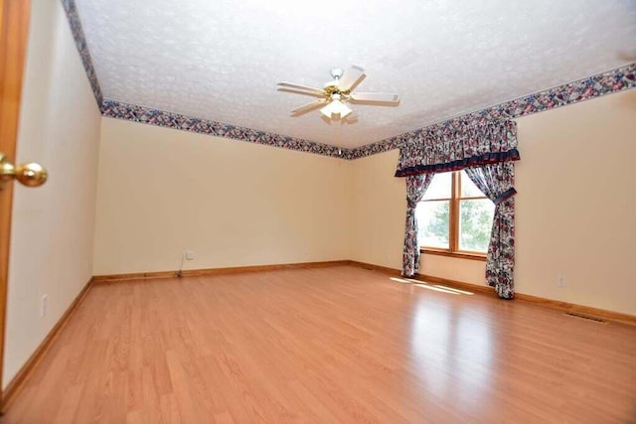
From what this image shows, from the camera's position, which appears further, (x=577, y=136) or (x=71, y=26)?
(x=577, y=136)

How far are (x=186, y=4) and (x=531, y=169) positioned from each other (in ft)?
13.7

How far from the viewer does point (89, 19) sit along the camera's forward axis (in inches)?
97.0

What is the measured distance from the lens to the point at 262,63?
302 centimetres

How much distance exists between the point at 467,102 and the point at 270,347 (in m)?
3.86

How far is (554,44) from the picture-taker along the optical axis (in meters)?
2.63

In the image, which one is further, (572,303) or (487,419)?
(572,303)

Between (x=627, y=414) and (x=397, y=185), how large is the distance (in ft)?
14.1

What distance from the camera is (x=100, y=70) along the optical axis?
3.29m

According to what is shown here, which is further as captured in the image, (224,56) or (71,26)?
(224,56)

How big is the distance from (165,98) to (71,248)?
233cm

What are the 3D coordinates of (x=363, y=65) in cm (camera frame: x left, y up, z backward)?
(-46, 151, -299)

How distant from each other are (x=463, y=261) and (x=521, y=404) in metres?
3.06

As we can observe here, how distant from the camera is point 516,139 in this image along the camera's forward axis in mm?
3850

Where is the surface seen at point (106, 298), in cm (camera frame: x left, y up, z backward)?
(244, -100, -337)

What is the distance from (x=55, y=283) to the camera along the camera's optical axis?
7.54ft

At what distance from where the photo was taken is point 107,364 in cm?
190

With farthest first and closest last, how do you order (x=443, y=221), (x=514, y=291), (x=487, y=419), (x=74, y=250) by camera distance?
1. (x=443, y=221)
2. (x=514, y=291)
3. (x=74, y=250)
4. (x=487, y=419)

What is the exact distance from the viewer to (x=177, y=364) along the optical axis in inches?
76.0

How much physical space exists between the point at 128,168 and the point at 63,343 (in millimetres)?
2855

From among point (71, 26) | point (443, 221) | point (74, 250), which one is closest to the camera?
point (71, 26)

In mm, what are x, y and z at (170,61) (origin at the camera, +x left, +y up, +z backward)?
(1546, 1583, -3059)

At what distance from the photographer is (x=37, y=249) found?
1.88 metres
